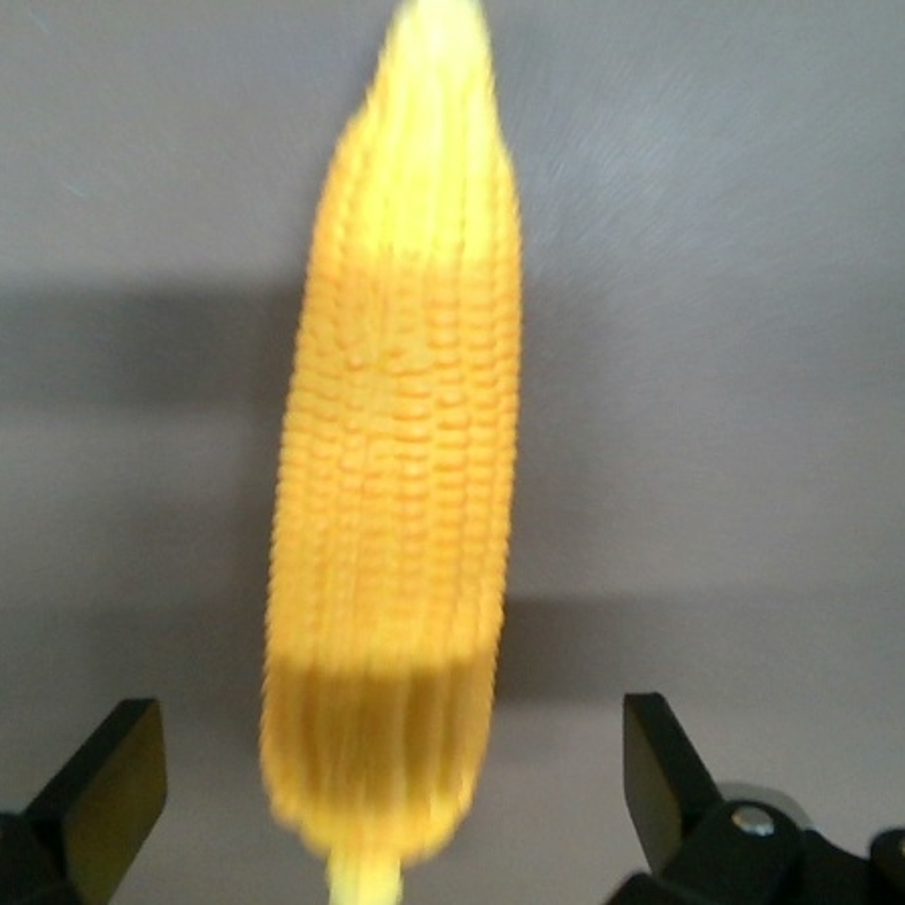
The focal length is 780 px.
In this picture, how far from the camera is the corn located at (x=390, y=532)?
[A] 274 mm
[B] 150 mm

[B]

